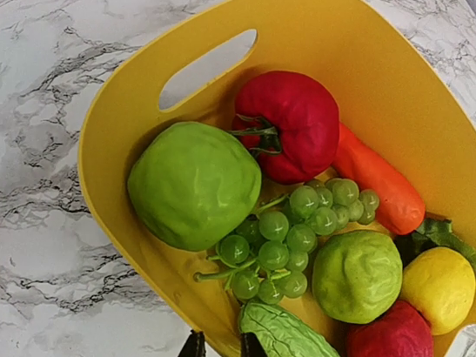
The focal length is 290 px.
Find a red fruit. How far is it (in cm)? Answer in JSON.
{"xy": [390, 351], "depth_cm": 16.0}
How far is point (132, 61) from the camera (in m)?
0.123
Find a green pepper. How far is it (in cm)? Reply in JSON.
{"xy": [194, 182], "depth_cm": 14.3}
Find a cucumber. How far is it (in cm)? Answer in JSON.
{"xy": [298, 352], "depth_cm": 16.5}
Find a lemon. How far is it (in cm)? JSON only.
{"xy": [438, 279], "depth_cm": 18.2}
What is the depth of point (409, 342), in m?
0.158
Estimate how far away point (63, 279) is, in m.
0.192
